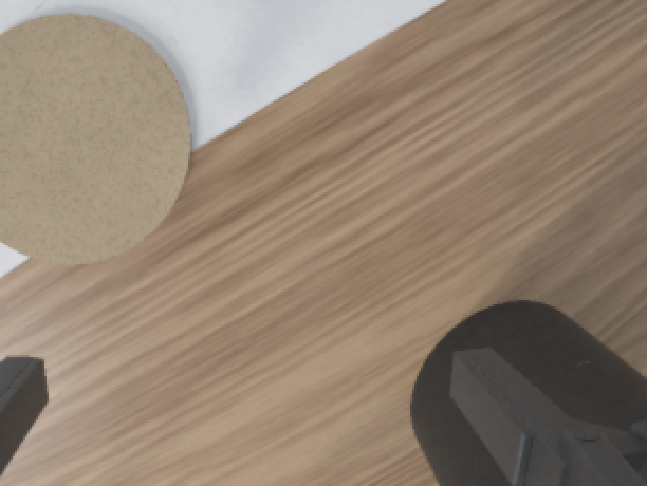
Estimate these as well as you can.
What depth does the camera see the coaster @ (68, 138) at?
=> About 0.195 metres
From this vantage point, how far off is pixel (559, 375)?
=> About 0.181 metres
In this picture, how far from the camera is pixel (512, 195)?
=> About 0.228 metres
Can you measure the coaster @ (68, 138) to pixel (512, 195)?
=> About 0.162 metres
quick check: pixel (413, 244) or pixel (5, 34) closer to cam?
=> Pixel (5, 34)
